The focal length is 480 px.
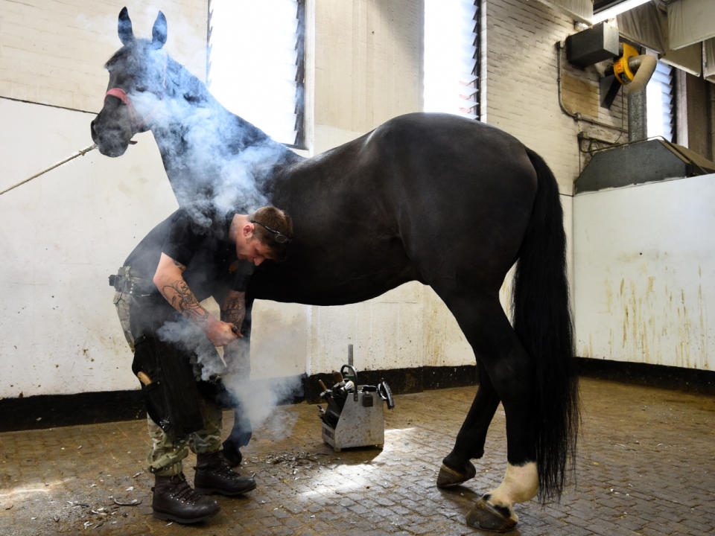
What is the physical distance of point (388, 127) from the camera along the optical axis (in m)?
2.18

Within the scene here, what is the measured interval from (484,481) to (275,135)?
11.6ft

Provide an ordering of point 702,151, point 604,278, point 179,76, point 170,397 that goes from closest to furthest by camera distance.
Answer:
point 170,397 → point 179,76 → point 604,278 → point 702,151

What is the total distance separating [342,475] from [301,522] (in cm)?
63

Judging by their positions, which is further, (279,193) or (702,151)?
(702,151)

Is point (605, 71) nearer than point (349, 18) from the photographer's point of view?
No

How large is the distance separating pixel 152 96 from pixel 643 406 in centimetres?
493

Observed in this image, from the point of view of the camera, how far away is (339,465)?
2828 mm

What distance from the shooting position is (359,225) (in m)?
2.15

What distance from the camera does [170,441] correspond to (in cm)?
207

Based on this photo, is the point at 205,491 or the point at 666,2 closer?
the point at 205,491

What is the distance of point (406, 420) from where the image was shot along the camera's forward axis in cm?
397

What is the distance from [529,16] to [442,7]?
1.54 metres

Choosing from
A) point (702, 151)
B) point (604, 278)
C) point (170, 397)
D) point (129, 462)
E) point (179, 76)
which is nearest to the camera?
point (170, 397)

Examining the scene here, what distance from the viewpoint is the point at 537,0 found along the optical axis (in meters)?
6.05

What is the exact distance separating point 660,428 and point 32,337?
4833 mm

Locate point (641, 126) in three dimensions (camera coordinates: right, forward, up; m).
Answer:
(4.35, 7.39, 2.17)

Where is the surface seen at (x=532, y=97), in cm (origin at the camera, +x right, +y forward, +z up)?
(236, 652, 230)

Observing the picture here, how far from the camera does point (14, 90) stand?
3496mm

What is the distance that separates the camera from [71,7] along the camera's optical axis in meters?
3.68

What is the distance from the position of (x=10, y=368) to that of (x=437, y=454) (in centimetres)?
302

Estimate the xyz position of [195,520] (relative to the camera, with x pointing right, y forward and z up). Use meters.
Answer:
(-0.67, 2.01, -1.05)

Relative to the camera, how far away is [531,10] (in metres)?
6.64
